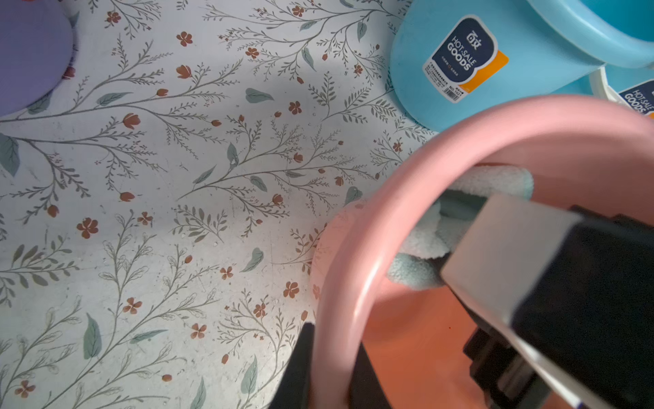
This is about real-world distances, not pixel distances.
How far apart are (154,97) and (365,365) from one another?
30.5 cm

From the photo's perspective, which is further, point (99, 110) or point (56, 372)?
point (99, 110)

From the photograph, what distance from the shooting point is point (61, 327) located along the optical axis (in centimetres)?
19.7

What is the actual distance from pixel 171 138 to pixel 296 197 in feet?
0.47

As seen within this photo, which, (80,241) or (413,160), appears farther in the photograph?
(80,241)

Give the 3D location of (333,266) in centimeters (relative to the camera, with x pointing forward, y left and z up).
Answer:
(7.0, -0.2, -1.8)

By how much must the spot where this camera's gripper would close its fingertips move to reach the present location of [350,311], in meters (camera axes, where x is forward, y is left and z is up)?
(-0.031, -0.006, 0.023)

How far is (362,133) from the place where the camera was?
0.30m

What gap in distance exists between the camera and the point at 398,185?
0.220ft

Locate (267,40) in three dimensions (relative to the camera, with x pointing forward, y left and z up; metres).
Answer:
(0.288, 0.074, 0.193)

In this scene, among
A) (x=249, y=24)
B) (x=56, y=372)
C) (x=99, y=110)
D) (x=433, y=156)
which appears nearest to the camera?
(x=433, y=156)

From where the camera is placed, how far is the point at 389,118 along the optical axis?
1.029ft

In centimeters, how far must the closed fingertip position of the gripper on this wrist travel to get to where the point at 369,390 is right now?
3.3

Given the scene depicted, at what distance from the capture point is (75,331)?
19.8 cm

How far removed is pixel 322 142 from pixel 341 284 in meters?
0.24

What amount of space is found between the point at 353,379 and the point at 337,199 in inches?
8.43

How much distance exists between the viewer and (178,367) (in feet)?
0.69

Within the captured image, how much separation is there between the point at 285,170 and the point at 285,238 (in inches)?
2.90

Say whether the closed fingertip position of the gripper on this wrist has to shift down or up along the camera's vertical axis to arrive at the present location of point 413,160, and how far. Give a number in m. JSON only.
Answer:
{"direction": "up", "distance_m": 0.063}

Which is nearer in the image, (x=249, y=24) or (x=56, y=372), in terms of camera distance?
(x=56, y=372)

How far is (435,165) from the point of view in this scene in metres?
0.07

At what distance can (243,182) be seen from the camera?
25.3cm

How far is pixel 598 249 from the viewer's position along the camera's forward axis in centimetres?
5.7

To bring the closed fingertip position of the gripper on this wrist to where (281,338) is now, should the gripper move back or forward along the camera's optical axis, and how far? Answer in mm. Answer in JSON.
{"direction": "forward", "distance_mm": 141}

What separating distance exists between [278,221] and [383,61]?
0.26 metres

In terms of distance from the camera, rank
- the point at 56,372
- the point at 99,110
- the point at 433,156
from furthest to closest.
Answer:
the point at 99,110 > the point at 56,372 > the point at 433,156

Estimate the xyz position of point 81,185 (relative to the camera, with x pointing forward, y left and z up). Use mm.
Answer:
(217, 233, 17)
